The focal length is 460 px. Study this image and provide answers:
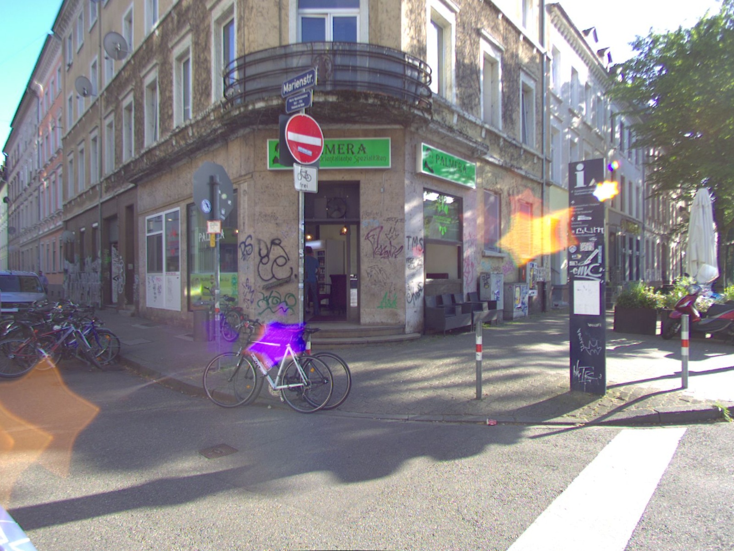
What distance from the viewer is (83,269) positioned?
2185 centimetres

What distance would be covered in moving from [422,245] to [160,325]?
323 inches

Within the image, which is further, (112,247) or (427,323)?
(112,247)

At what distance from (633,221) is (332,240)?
21616mm

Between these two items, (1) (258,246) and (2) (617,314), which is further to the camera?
(2) (617,314)

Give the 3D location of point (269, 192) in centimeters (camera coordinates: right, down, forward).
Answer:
(-199, -166, 929)

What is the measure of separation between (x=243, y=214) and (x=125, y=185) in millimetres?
8893

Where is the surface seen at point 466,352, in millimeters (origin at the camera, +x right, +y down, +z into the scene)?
(1756, 1326, 8152)

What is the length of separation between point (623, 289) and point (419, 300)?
14.6m

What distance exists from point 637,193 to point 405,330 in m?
27.0

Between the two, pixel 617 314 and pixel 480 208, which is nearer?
pixel 480 208

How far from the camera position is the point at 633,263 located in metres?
28.2

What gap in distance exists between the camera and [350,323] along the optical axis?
9.77m

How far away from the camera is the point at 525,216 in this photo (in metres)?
15.1

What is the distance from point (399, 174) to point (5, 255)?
181 feet

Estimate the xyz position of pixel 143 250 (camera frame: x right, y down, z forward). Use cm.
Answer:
(-717, -78, 1435)

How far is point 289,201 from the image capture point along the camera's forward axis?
9.28 m

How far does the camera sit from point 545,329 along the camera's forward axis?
1131 centimetres

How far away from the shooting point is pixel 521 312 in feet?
44.0

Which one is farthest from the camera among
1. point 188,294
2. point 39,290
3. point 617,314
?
point 617,314

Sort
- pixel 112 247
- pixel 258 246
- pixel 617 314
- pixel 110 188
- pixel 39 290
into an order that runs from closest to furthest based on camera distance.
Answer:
pixel 258 246 → pixel 39 290 → pixel 617 314 → pixel 110 188 → pixel 112 247

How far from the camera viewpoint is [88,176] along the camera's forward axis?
20320 millimetres

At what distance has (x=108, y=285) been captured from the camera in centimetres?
1858
